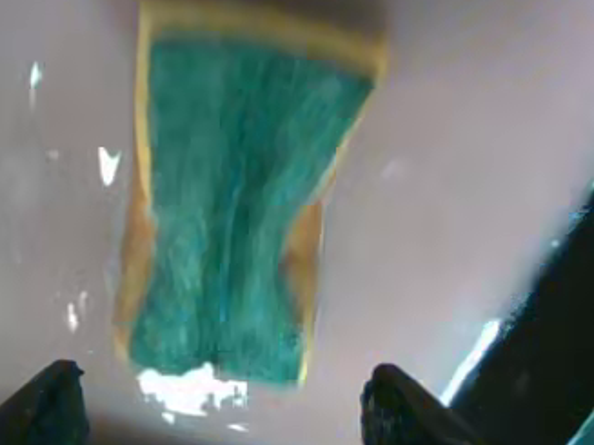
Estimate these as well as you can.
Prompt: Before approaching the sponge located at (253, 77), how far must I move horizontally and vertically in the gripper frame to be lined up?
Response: The gripper should go 0.2 in to the right and 1.7 in up.

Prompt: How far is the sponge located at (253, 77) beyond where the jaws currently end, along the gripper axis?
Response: Estimated 1.4 in.

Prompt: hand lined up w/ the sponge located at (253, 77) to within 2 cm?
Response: no

